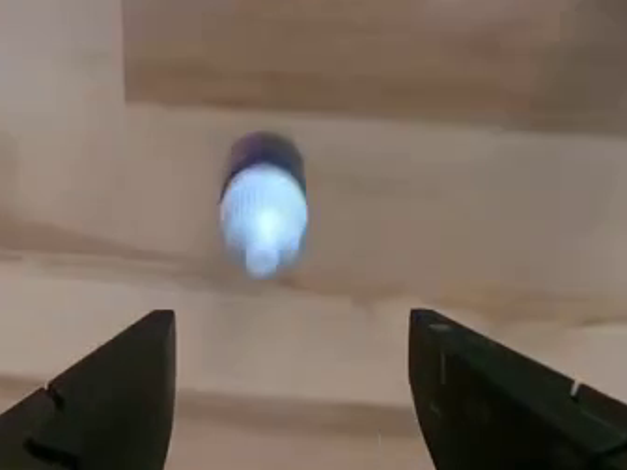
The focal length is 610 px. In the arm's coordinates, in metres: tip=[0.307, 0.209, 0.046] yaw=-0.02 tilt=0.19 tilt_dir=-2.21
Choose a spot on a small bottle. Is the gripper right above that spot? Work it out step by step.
Small bottle: pixel (262, 202)
Going straight down, the gripper lands at: (299, 207)
Offset right in the image ≈ -0.008 m
Offset up in the image ≈ 0.017 m
Image right, in the arm's axes = (cos(yaw), sin(yaw)) = (cos(-0.02), sin(-0.02)) = (1.000, -0.020)
Image up, in the arm's axes = (-sin(yaw), cos(yaw)) = (0.020, 1.000)
Move = offset right · image right + offset up · image up = -0.008 · (1.000, -0.020) + 0.017 · (0.020, 1.000) = (-0.008, 0.017) m
Target = tip + move = (0.307, 0.209) + (-0.008, 0.017) = (0.299, 0.226) m
Distance to move = √((-0.008)² + 0.017²) = 0.019 m
Lined up (within 0.02 m)? 0.019 < 0.02, so yes
